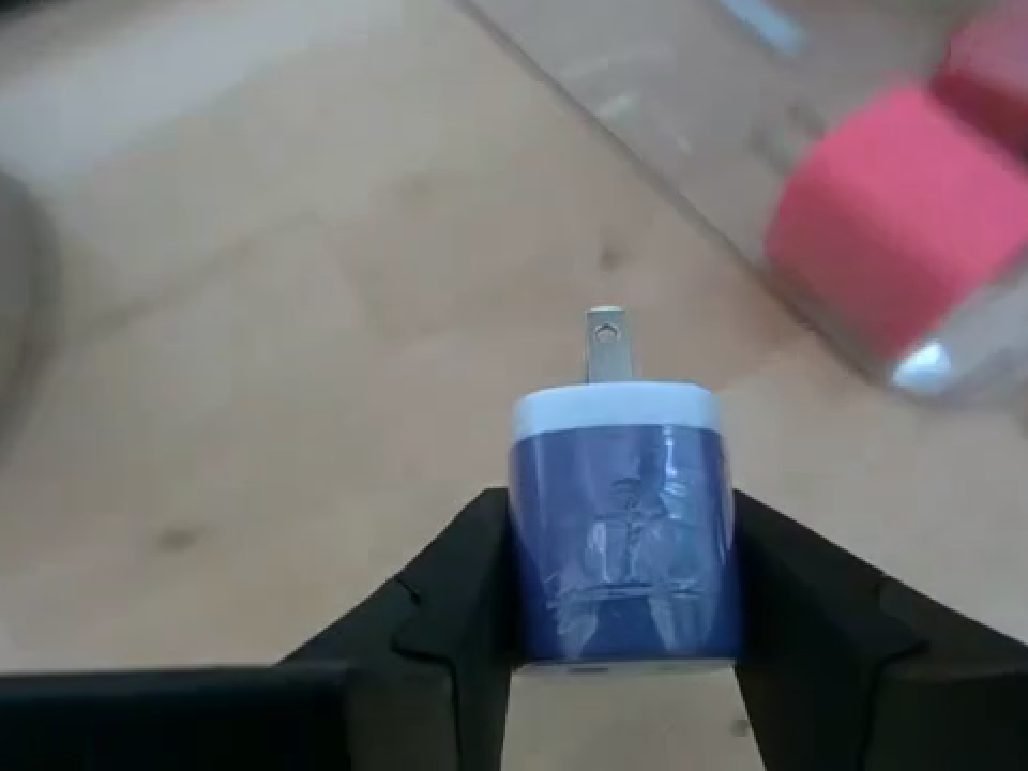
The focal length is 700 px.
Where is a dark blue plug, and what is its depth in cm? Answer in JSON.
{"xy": [620, 532], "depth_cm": 8.1}
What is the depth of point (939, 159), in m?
0.121
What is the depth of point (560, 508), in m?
0.084
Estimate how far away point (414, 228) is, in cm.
16.5
